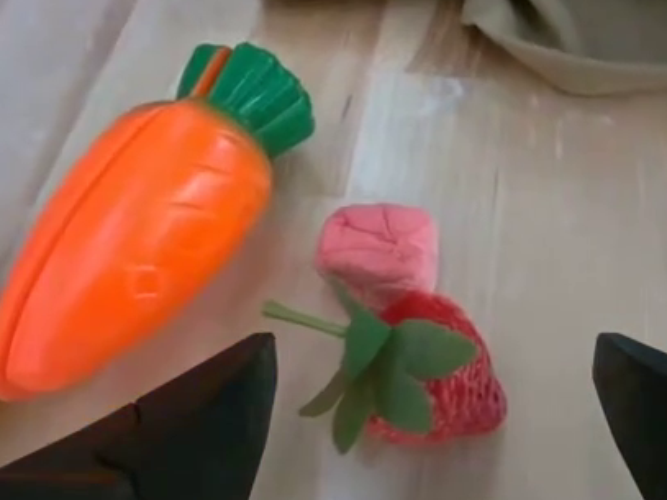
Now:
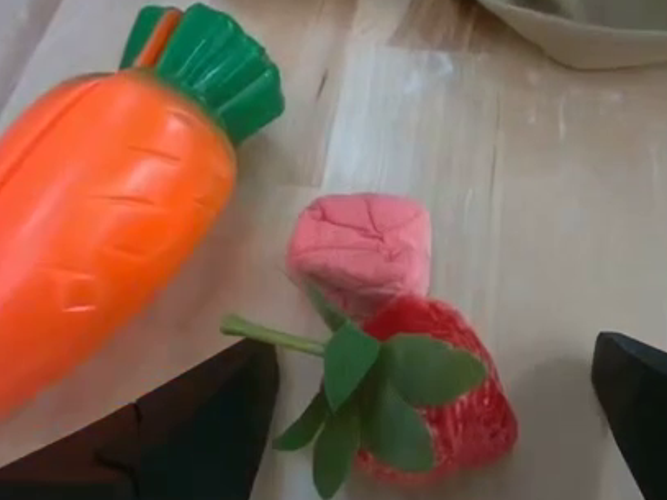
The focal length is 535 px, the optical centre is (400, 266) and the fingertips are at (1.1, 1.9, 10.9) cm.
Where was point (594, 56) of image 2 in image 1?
[587, 85]
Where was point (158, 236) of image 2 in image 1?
[208, 237]
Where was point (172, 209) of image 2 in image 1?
[220, 214]
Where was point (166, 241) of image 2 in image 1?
[215, 241]
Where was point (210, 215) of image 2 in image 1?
[250, 220]
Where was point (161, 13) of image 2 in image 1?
[213, 51]
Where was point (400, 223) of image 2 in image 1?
[412, 230]
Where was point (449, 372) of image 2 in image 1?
[447, 352]
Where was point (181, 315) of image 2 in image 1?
[225, 303]
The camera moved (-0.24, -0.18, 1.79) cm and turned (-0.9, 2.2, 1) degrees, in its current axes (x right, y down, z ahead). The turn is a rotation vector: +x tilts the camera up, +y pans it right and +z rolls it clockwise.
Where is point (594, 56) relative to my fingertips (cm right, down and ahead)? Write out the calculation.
In image 1: (587, 85)
Lens distortion: small
Without the rotation = (587, 85) rotated by (0.9, -2.2, -1) degrees = (562, 75)
Parallax in x = 562 - 594 = -32 px
Pixels from centre = 562 - 400 = 162 px
Depth = (focal length * move right - pixels from centre * move ahead) / parallax = (535 * (-0.24) - 162 * 1.79) / (-32) = (-128.4 - 289.98) / (-32) = -418.38 / (-32) = 13.1 cm
Right of the camera = (x - centre x) * depth / focal length = (594 - 400) * 13.1 / 535 = 4.8 cm
Down from the camera = (y - centre y) * depth / focal length = (56 - 266) * 13.1 / 535 = -5.1 cm
From the fingertips = (right, down, depth) - fingertips = (4.8, -5.1, 13.1) - (1.1, 1.9, 10.9) = (3.7, -7.0, 2.2) cm
Is that point where the fingertips would close? no
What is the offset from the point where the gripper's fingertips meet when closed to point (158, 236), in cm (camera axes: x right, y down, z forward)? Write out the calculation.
In image 1: (208, 237)
Lens distortion: small
Without the rotation = (208, 237) rotated by (0.9, -2.2, -1) degrees = (184, 232)
Parallax in x = 184 - 158 = 26 px
Pixels from centre = 184 - 400 = -216 px
Depth = (focal length * move right - pixels from centre * move ahead) / parallax = (535 * (-0.24) - (-216) * 1.79) / 26 = (-128.4 - (-386.64)) / 26 = 258.24 / 26 = 9.9 cm
Right of the camera = (x - centre x) * depth / focal length = (158 - 400) * 9.9 / 535 = -4.5 cm
Down from the camera = (y - centre y) * depth / focal length = (236 - 266) * 9.9 / 535 = -0.6 cm
From the fingertips = (right, down, depth) - fingertips = (-4.5, -0.6, 9.9) - (1.1, 1.9, 10.9) = (-5.6, -2.5, -1.0) cm
Is that point where the fingertips would close? no
